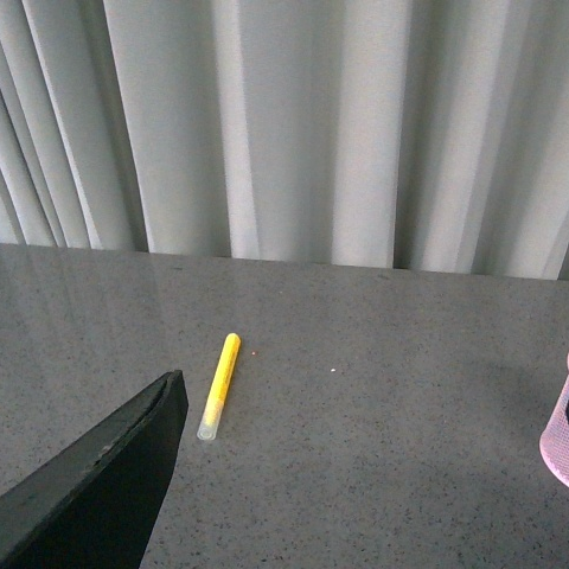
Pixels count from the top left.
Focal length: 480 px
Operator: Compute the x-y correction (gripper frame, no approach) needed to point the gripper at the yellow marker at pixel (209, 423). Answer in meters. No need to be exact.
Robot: Left 0.11 m / down 0.23 m
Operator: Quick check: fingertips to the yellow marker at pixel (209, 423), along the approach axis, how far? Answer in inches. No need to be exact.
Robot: 9 in
